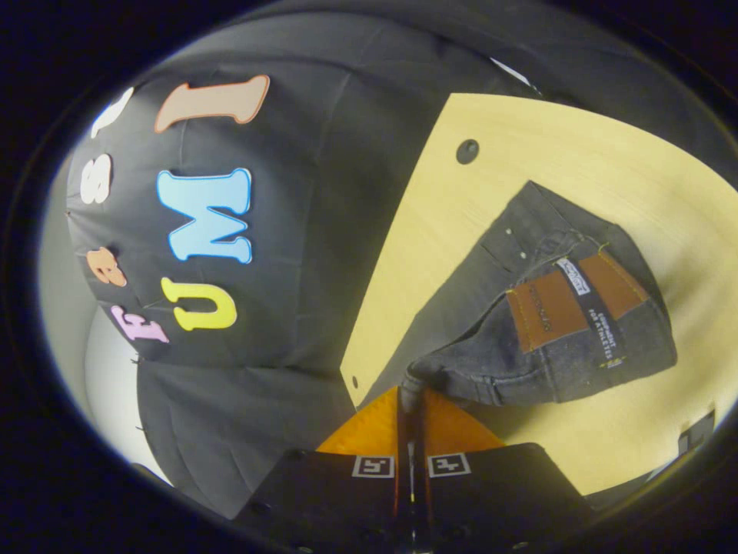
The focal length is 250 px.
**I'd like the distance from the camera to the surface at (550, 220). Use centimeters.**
Depth: 23.0 cm.

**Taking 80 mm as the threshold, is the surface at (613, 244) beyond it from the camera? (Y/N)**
Y.

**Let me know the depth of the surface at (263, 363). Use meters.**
It's 1.415 m away.

